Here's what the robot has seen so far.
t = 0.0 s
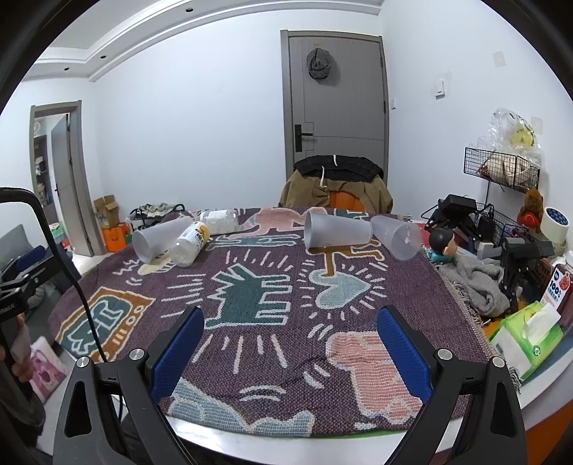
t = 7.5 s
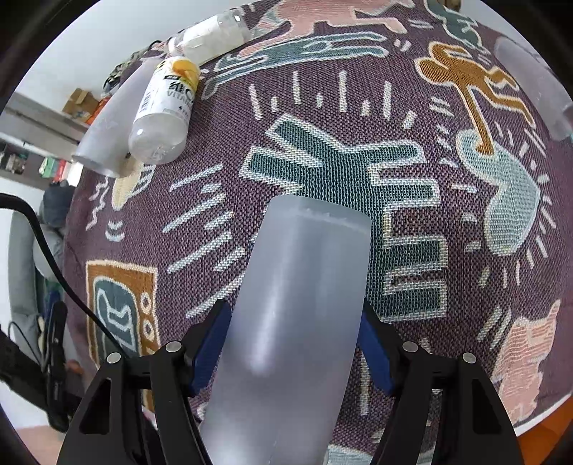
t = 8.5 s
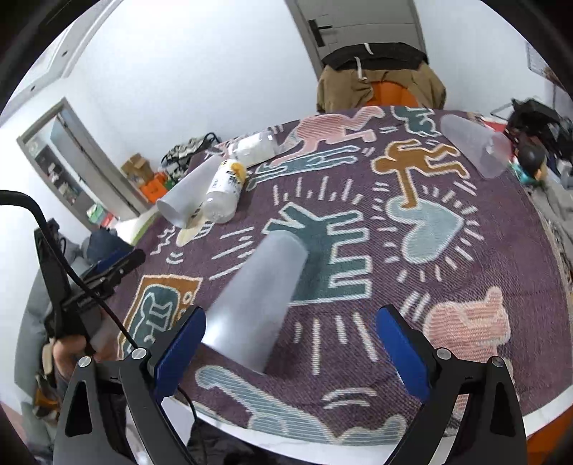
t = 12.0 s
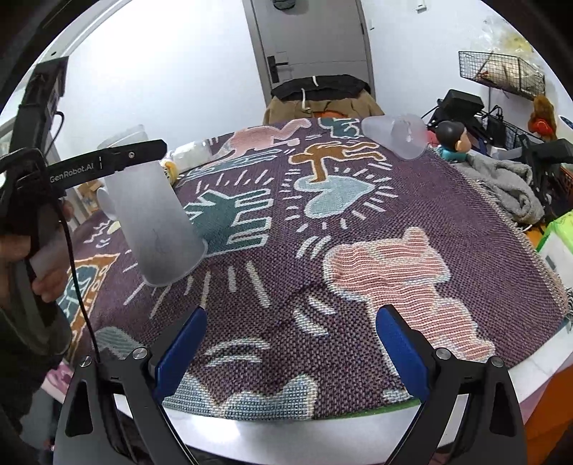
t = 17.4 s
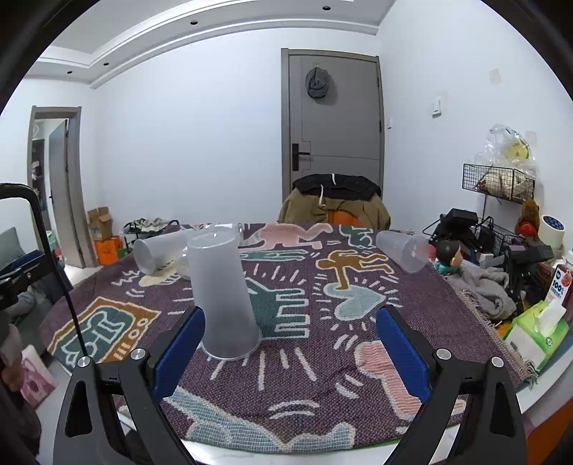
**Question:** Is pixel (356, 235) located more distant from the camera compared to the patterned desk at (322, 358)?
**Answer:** yes

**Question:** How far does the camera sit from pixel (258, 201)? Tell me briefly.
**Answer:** I'd estimate 190.7 cm.

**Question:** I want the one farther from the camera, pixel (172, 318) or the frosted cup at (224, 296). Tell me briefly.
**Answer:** Pixel (172, 318), it's more distant.

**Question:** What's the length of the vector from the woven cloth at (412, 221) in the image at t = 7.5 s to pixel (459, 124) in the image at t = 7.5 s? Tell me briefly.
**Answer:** roughly 11.6 cm

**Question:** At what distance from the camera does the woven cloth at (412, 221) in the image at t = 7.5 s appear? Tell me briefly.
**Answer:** I'd say 13.9 cm.

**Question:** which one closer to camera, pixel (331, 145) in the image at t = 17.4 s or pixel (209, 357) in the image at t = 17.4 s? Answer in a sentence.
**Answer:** The nearer one is pixel (209, 357) in the image at t = 17.4 s.

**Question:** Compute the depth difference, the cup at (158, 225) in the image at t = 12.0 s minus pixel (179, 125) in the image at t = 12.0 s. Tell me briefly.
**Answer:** About -135.8 cm.

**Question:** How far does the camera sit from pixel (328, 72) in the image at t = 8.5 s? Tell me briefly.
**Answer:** Approximately 76.5 cm.

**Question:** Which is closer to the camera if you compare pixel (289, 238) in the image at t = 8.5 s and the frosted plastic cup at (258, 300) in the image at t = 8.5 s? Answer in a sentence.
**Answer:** That would be the frosted plastic cup at (258, 300) in the image at t = 8.5 s.

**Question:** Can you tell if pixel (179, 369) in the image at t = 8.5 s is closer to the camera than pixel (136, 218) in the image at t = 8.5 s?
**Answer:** yes

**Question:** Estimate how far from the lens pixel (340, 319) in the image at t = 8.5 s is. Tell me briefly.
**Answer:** 22.4 cm from the camera.

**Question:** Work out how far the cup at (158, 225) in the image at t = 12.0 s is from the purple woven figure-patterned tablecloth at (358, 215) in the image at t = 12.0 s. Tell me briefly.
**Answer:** Approximately 20.7 cm.

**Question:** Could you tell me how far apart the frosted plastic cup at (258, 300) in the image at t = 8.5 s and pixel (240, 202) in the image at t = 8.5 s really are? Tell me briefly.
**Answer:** The distance is about 26.2 cm.

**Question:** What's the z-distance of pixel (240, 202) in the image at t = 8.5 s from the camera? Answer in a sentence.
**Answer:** The camera is 41.5 cm from pixel (240, 202) in the image at t = 8.5 s.

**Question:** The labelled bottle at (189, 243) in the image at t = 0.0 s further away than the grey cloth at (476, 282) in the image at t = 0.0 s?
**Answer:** yes

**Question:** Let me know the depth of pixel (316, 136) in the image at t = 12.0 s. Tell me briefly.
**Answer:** 48.2 cm.

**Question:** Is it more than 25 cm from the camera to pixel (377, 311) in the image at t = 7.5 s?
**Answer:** no

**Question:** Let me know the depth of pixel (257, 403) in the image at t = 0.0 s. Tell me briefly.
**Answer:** It's 19.1 cm away.

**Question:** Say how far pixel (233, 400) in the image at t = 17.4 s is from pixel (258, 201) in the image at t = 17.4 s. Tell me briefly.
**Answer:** approx 182.1 cm

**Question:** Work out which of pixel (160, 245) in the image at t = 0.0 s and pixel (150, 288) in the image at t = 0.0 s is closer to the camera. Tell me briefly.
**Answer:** pixel (150, 288) in the image at t = 0.0 s

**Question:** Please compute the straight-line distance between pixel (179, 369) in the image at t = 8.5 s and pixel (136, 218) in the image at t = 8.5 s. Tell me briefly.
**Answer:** I get 335.6 cm.

